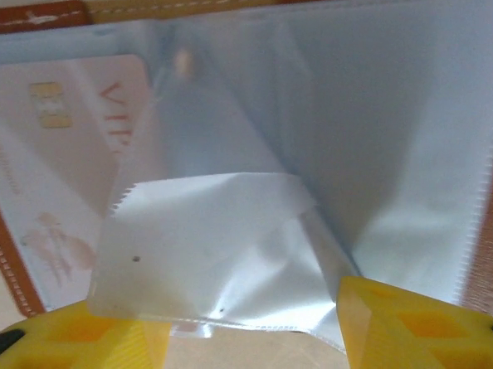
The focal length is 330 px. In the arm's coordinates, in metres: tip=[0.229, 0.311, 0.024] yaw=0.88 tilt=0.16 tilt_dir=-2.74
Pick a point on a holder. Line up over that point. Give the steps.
Holder: pixel (187, 4)
Spot straight below the gripper: (254, 294)
Error right in the image ≈ -0.017 m
Error up in the image ≈ 0.075 m
Image right, in the arm's axes = (cos(yaw), sin(yaw)) = (cos(0.88), sin(0.88)) = (0.637, 0.771)
Image up, in the arm's axes = (-sin(yaw), cos(yaw)) = (-0.771, 0.637)
Move = error right × image right + error up × image up = -0.017 × (0.637, 0.771) + 0.075 × (-0.771, 0.637) = (-0.069, 0.035) m
New position = tip + move = (0.229, 0.311) + (-0.069, 0.035) = (0.160, 0.346) m
Distance to move = √((-0.069)² + 0.035²) = 0.077 m
Already lined up (within 0.02 m)? 0.077 ≥ 0.02, so no
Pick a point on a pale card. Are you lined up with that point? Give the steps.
Pale card: pixel (62, 153)
Spot straight below the gripper: (254, 294)
Error right in the image ≈ -0.056 m
Error up in the image ≈ 0.038 m
Image right, in the arm's axes = (cos(yaw), sin(yaw)) = (cos(0.88), sin(0.88)) = (0.637, 0.771)
Image up, in the arm's axes = (-sin(yaw), cos(yaw)) = (-0.771, 0.637)
Move = error right × image right + error up × image up = -0.056 × (0.637, 0.771) + 0.038 × (-0.771, 0.637) = (-0.065, -0.019) m
New position = tip + move = (0.229, 0.311) + (-0.065, -0.019) = (0.164, 0.292) m
Distance to move = √((-0.065)² + (-0.019)²) = 0.068 m
Lined up (within 0.02 m)? 0.068 ≥ 0.02, so no
